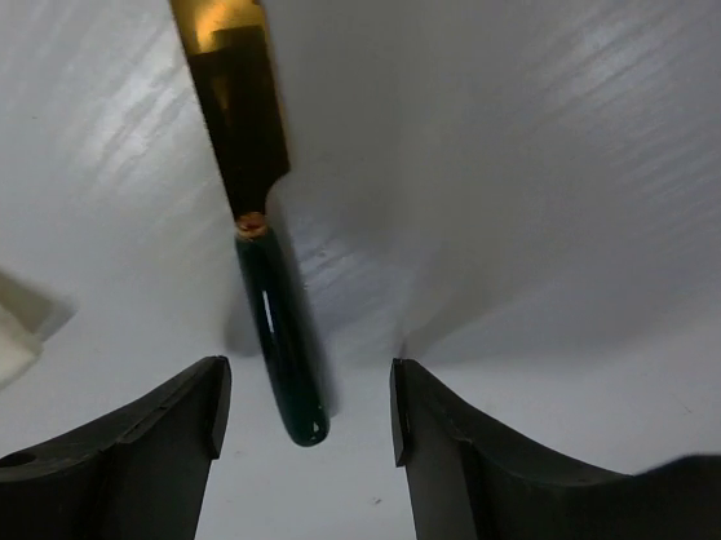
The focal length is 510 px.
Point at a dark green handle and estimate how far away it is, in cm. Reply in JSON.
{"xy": [281, 326], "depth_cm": 13.6}
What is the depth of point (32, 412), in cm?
18.5
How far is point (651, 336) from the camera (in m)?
0.138
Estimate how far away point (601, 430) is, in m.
0.167
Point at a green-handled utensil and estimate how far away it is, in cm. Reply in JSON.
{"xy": [222, 32], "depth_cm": 9.5}
